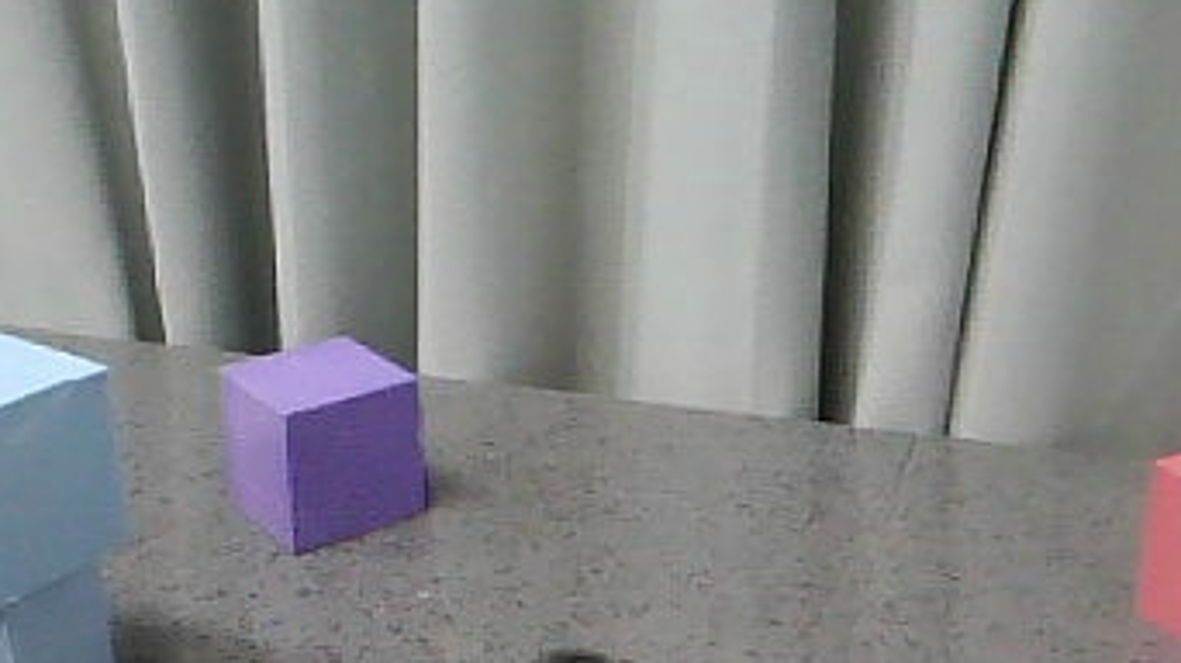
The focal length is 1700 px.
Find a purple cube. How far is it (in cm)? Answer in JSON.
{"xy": [326, 419], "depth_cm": 65.0}
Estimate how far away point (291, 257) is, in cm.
85.1
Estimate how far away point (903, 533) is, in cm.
66.9
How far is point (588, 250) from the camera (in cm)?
82.1
